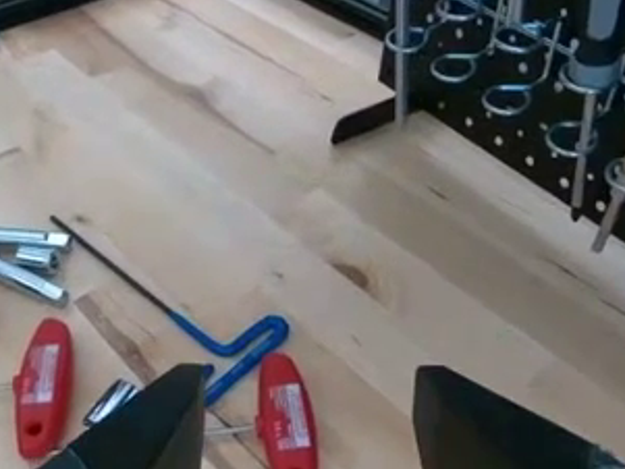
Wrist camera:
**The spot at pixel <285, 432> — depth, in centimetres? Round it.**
30cm

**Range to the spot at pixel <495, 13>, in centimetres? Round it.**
38cm

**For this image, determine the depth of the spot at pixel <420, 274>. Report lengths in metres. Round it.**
0.40m

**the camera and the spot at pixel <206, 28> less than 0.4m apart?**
nope

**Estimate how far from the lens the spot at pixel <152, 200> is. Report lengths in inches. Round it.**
17in

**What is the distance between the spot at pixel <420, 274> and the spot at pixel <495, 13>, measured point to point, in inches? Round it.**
6in

